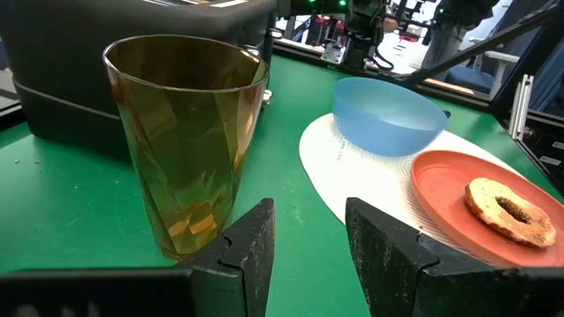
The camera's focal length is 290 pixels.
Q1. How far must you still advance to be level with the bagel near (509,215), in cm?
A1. For the fingertips to be even with the bagel near (509,215), the arm must advance 19.7 cm.

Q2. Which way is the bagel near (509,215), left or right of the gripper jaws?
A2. The bagel near (509,215) lies to the gripper's right.

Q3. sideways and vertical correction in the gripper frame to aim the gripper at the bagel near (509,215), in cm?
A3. The in-plane displacement from the gripper axis to the bagel near (509,215) amounts to 25.6 cm right and 11.9 cm down.

